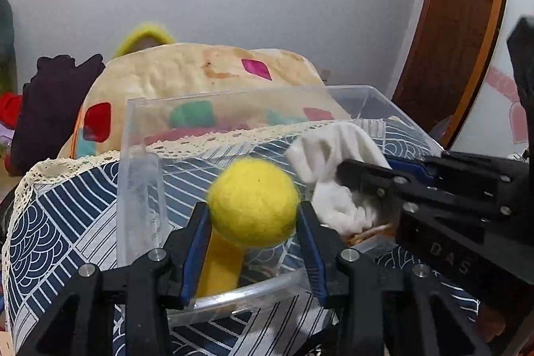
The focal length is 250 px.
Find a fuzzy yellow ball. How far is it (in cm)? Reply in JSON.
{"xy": [254, 197], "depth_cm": 10.7}
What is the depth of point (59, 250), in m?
0.14
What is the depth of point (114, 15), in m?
1.06
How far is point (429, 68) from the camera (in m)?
1.69
